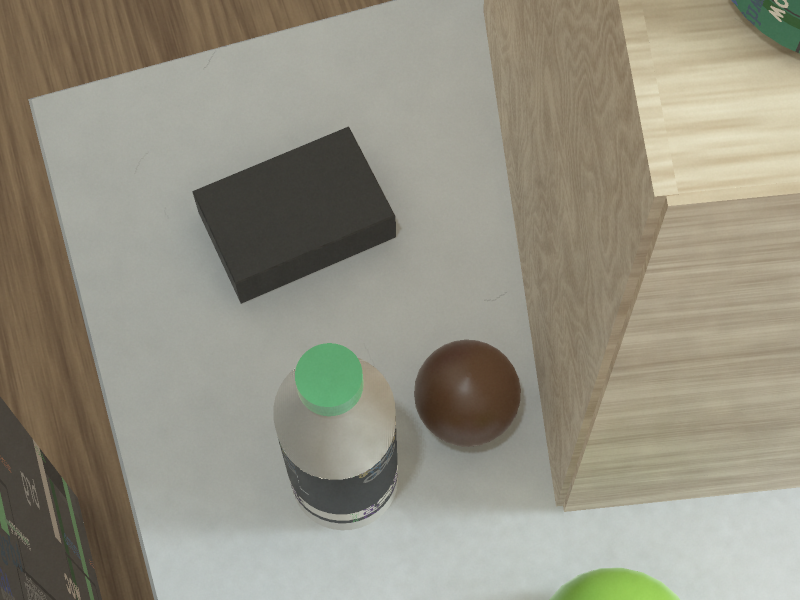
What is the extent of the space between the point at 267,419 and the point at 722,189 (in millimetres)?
415

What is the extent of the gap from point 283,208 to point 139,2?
1.100 meters

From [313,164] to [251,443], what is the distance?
0.161 meters

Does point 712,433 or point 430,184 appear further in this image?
point 430,184

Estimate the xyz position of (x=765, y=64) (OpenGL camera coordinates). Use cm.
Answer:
(11.9, 7.6, -50.3)

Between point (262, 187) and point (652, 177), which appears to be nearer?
point (652, 177)

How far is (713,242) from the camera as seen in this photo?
1.688ft

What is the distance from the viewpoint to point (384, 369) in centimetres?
86.0

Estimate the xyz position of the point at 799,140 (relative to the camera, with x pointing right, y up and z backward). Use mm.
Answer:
(127, 51, -493)

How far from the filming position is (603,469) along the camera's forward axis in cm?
75.8

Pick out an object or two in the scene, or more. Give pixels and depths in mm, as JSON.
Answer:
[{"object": "box", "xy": [295, 214], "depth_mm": 865}, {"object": "ball", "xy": [467, 393], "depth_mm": 796}]

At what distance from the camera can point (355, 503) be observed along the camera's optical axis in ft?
2.556

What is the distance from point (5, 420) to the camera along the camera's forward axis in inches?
52.61

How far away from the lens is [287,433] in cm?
71.9

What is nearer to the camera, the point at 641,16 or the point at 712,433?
the point at 641,16

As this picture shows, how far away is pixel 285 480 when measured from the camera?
0.836 meters

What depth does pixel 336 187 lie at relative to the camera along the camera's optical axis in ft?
2.857

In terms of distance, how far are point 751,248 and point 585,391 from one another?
169mm
